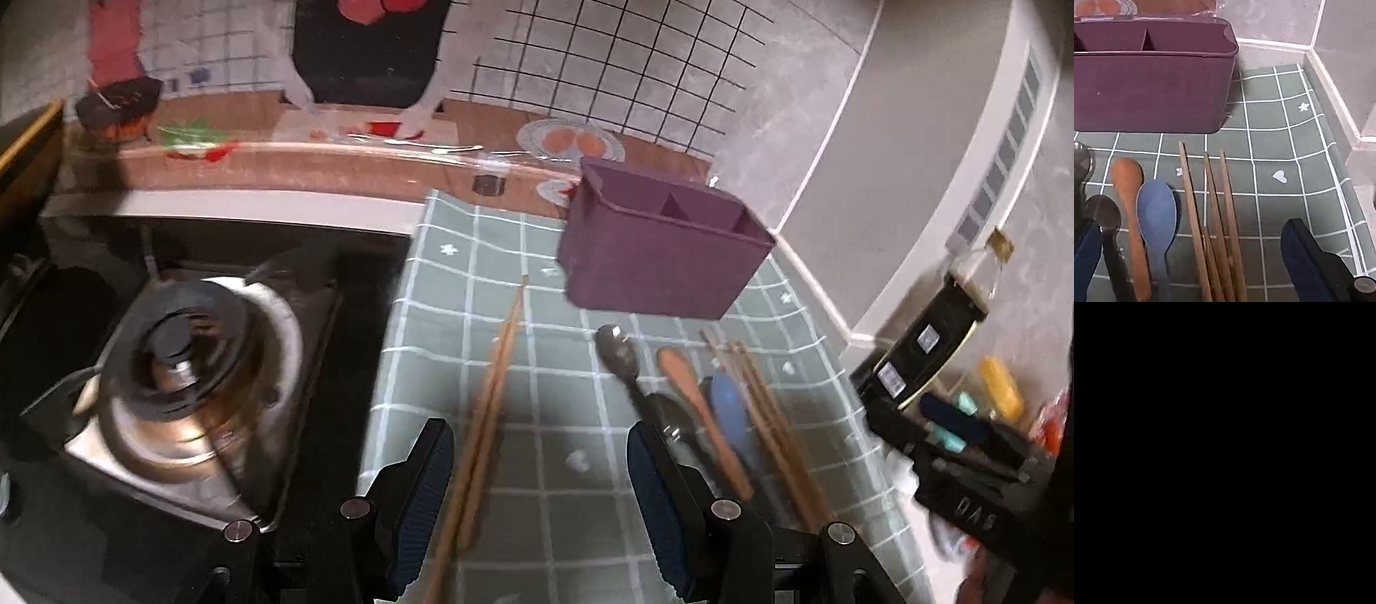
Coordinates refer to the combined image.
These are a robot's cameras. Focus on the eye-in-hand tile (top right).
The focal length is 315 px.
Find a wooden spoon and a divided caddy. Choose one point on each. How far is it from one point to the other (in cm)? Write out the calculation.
Wooden spoon: pixel (1129, 217), depth ≈ 26.7 cm
Divided caddy: pixel (1142, 84), depth ≈ 30.8 cm
Difference across the image ≈ 12.3 cm
Depth difference = 30.8 - 26.7 = 4.1 cm
Straight-line distance = sqrt(difference across the image^2 + depth difference^2) = sqrt(12.3^2 + 4.1^2) = 13.0 cm
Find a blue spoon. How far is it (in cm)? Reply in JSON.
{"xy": [1158, 227], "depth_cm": 25.7}
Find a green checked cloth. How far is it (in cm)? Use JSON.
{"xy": [1296, 181], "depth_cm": 30.9}
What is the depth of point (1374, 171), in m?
0.297
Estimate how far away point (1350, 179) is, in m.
0.280
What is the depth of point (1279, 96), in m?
0.400
